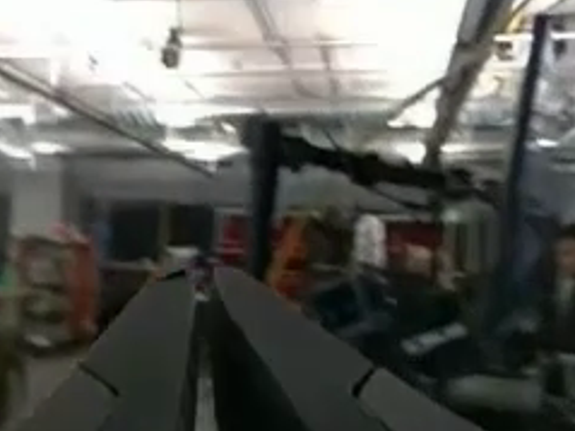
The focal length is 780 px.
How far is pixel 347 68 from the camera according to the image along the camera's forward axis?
5.383 m

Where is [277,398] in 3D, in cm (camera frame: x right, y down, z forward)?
(-0.1, 1.7, 7.4)

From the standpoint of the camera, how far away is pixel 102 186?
5.077 meters

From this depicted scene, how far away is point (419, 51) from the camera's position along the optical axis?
5.150 m

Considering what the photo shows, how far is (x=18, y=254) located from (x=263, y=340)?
508.3 cm

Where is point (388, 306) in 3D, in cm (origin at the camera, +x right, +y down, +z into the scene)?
(7.4, 7.0, 63.9)

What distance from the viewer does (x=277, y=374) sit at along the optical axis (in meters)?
0.076

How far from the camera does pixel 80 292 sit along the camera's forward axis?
4.959m

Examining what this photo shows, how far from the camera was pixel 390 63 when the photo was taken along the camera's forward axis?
5327mm

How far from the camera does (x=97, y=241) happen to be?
501.7cm

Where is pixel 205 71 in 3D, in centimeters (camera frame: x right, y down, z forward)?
(-56.8, -98.9, 529.2)

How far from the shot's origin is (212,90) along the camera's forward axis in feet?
17.434

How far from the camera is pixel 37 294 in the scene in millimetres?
4869
